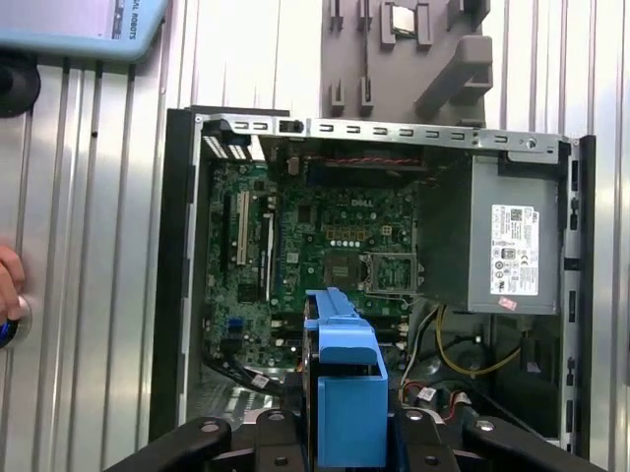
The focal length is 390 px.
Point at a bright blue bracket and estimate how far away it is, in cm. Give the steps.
Pixel: (350, 400)
Edge pixels: (318, 381), (386, 374)
Apparent size = √((386 − 318)² + (381 − 374)²) = 68 px
Real size ≈ 2.1 cm
Depth = focal length × real size / apparent size = 390 × 2.1 / 68 = 12.0 cm
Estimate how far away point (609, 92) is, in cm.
51.6
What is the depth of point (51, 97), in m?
0.481
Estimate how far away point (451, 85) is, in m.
0.411
